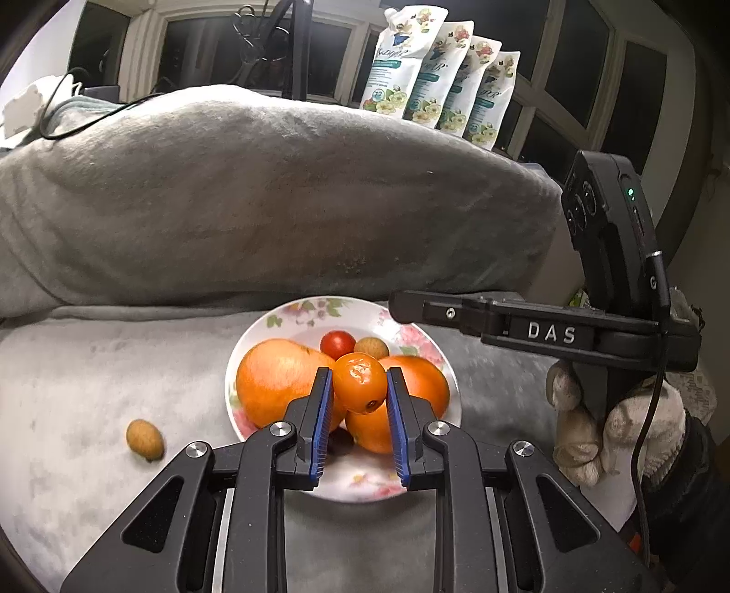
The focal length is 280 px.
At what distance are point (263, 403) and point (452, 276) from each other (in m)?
0.29

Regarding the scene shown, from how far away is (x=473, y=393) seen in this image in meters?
0.25

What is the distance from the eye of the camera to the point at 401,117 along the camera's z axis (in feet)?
1.14

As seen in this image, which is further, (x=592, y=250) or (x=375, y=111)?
(x=375, y=111)

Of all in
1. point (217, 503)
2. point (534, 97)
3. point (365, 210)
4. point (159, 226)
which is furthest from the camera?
point (534, 97)

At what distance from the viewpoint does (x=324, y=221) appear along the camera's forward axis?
0.23 meters

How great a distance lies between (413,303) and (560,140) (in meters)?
1.77

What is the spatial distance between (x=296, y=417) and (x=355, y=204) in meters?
0.19

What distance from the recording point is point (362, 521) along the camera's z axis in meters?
0.14

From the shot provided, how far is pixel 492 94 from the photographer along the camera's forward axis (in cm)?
35.4

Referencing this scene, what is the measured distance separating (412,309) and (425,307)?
0.041ft

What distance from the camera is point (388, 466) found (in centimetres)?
16.6

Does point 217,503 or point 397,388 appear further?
point 397,388

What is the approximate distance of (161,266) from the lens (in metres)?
0.20

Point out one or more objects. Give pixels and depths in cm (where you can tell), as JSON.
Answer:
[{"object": "loose brown fruit", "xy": [145, 439], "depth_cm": 12.9}, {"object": "big grey-covered cushion", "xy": [274, 195], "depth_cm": 19.9}, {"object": "small brown fruit", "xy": [372, 347]}, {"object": "floral plate", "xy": [424, 335], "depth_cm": 25.0}, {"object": "red cherry tomato", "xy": [337, 344], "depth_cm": 22.4}, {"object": "small orange fruit", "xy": [357, 385], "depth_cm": 10.7}]

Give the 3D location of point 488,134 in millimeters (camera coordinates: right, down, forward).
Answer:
(234, -305, 400)

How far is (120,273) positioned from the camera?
18.8cm

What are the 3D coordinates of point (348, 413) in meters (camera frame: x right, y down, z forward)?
(-0.007, 0.069, 0.167)
